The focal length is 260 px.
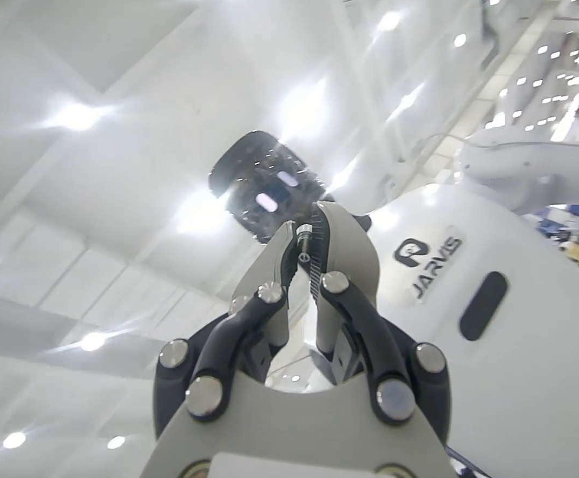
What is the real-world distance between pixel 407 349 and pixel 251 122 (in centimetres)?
409.6

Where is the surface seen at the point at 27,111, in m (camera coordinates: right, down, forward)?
(-2.911, -1.401, 2.630)

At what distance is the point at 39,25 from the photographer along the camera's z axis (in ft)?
7.438

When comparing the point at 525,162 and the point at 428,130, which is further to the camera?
the point at 428,130

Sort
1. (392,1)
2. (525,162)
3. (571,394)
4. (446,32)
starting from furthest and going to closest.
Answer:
(446,32), (392,1), (525,162), (571,394)

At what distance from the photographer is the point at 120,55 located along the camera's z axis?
2.742 m

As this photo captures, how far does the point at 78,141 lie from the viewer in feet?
9.889

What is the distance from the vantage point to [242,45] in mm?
3094

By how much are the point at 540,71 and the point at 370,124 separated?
3779 millimetres

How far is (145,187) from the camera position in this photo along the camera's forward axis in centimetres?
363.1

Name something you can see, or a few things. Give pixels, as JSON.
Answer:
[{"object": "small silver screw", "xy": [303, 244]}]

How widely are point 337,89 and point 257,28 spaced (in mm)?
1515

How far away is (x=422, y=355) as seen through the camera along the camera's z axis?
7.3 cm

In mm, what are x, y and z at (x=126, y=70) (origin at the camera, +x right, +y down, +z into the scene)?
(-1913, -1981, 2863)

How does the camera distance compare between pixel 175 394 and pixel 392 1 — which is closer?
pixel 175 394

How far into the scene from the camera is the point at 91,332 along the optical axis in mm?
4302

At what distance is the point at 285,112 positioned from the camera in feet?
12.660

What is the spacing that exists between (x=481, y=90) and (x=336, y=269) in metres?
7.712
